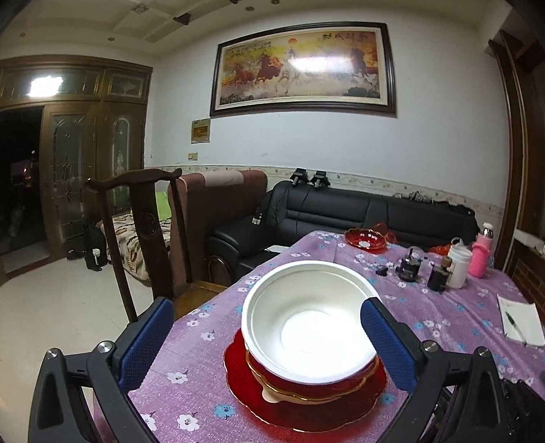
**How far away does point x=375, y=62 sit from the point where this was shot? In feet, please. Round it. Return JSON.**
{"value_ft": 5}

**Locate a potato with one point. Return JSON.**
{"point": null}

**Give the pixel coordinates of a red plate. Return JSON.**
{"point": [304, 412]}

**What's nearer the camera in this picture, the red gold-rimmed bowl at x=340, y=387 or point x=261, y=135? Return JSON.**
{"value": "red gold-rimmed bowl at x=340, y=387"}

